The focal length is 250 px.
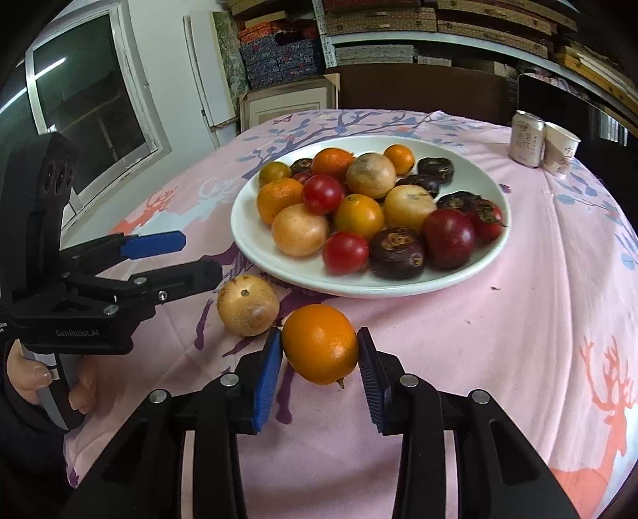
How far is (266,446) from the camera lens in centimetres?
10.8

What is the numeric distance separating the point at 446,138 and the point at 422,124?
83 mm

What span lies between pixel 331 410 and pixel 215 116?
5.279 ft

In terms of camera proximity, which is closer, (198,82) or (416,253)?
(416,253)

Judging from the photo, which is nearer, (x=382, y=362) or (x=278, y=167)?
(x=382, y=362)

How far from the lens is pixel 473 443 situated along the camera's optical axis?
0.048m

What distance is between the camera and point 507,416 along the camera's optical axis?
51mm

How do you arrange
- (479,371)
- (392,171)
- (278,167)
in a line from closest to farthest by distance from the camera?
(479,371) → (392,171) → (278,167)

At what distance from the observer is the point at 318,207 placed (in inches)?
6.73

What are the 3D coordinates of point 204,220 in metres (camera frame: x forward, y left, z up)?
(0.279, 0.146, 0.065)

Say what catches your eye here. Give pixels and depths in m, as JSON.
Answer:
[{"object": "white plate", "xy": [495, 239], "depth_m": 0.141}]

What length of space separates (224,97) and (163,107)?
0.419 metres

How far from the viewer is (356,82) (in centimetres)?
93.7

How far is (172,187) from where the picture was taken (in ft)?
1.243

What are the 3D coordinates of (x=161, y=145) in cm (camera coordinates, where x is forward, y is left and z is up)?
(102.5, 88.7, 70.5)

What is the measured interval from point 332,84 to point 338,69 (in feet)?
0.344

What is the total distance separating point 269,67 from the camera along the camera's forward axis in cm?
109.6

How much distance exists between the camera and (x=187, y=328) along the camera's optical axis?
0.173 m
